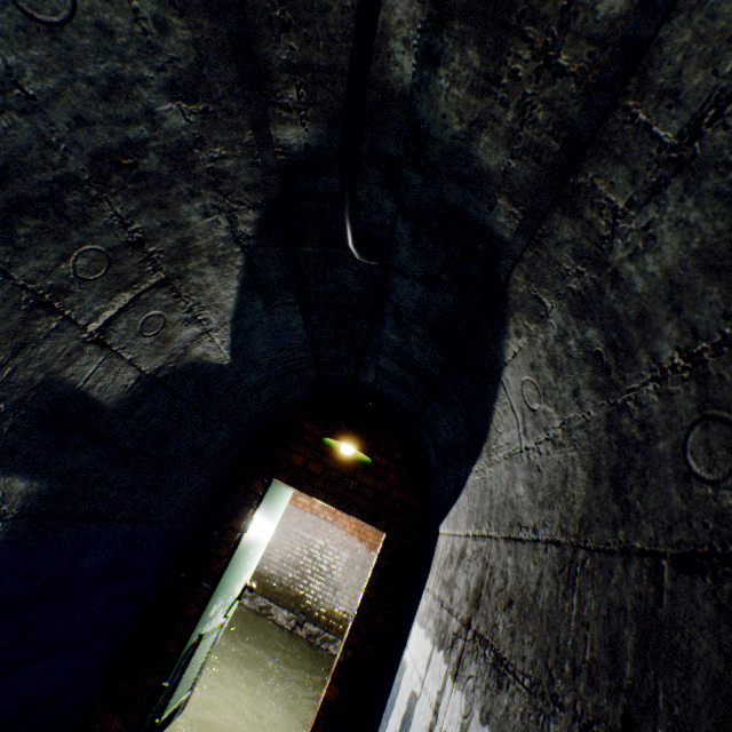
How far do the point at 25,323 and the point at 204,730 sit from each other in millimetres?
5065

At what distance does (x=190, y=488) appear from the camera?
255 cm

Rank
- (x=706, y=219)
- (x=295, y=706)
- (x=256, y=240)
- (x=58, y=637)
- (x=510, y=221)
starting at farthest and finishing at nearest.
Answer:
1. (x=295, y=706)
2. (x=58, y=637)
3. (x=256, y=240)
4. (x=510, y=221)
5. (x=706, y=219)

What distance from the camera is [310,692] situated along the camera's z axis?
5414mm

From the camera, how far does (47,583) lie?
5.32 feet

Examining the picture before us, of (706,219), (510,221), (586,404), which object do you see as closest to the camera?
(706,219)

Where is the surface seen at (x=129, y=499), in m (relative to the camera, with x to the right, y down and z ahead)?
(-1.25, 0.71, 1.94)

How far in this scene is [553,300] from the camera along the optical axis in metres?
1.06

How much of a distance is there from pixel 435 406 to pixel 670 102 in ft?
6.20

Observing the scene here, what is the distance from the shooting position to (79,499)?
1604 millimetres

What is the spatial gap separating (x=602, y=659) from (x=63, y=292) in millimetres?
1696

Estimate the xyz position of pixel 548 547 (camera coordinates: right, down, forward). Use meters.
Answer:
(0.53, 0.53, 1.07)

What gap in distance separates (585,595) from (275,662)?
22.3 feet

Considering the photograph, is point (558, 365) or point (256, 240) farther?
point (256, 240)

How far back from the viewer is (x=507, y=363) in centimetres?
140

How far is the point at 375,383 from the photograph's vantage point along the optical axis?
9.58ft

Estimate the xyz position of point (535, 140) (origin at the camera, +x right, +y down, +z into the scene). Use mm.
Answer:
(400, -532, 861)

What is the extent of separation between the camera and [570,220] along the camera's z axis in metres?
0.90

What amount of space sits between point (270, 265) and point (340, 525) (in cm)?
683

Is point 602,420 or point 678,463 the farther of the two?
point 602,420

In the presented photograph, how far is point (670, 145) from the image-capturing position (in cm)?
65

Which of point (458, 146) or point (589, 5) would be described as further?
point (458, 146)

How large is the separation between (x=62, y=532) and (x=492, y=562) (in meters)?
1.82
